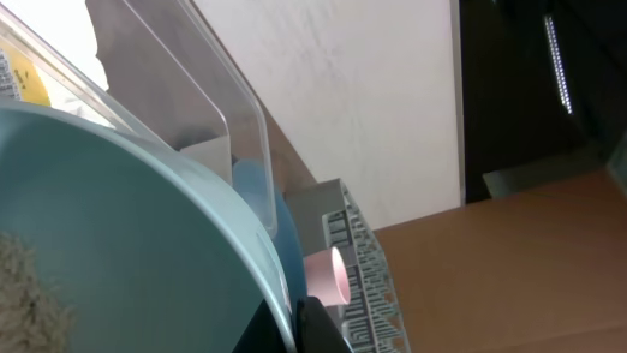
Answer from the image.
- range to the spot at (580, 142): 118.3 centimeters
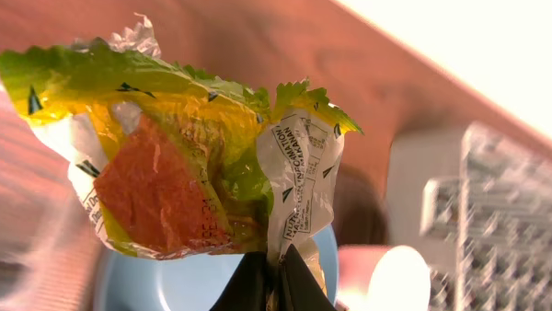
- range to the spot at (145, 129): 8.0 centimeters
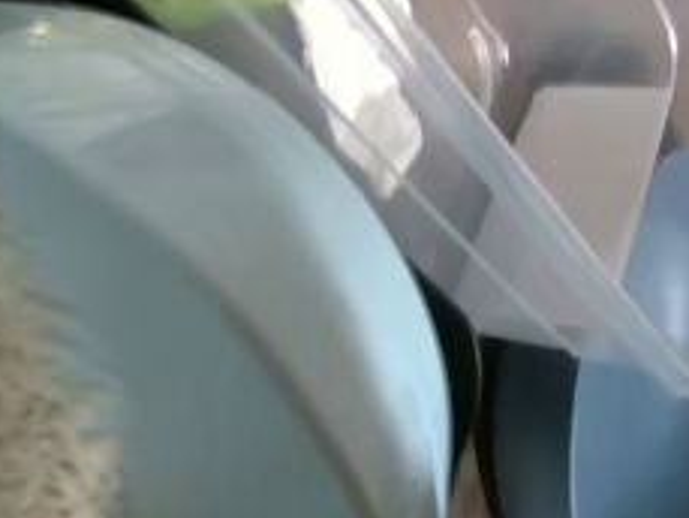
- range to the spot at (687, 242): 29.5 centimeters
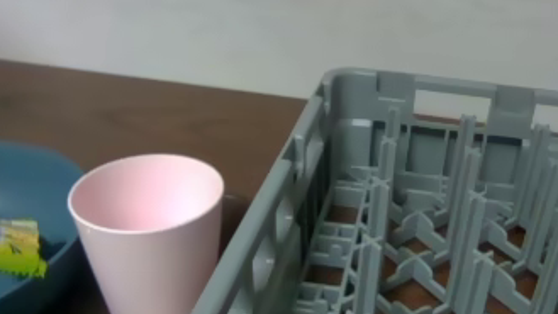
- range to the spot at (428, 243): 38.5 centimeters
